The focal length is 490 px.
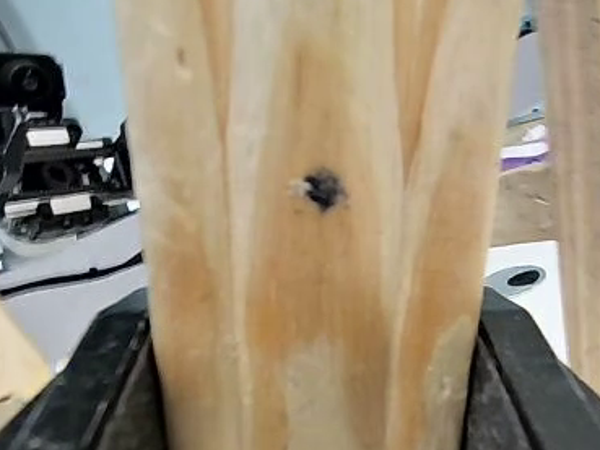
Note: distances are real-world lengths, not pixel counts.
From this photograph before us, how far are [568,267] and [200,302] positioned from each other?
118 millimetres

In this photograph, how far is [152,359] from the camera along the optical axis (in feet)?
0.213

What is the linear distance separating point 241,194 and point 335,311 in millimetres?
18

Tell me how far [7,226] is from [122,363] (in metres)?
0.242

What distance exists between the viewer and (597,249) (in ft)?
0.435

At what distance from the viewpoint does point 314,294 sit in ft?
0.199

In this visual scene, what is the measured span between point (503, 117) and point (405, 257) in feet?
0.070

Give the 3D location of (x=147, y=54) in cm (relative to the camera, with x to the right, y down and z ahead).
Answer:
(-1.8, -2.0, 6.0)

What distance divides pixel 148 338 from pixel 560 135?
0.374 ft

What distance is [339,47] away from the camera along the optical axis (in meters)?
0.058

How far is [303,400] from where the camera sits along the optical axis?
0.064 metres

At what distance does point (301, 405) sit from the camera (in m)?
0.064

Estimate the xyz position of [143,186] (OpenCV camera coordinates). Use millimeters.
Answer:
(-19, -5, 62)

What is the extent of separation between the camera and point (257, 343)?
2.45 inches

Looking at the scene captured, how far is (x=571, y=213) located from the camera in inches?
5.27

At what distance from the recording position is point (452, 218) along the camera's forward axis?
0.061 metres

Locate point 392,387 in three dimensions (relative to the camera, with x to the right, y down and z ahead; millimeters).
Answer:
(12, 21, 63)

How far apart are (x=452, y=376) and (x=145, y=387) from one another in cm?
4.1
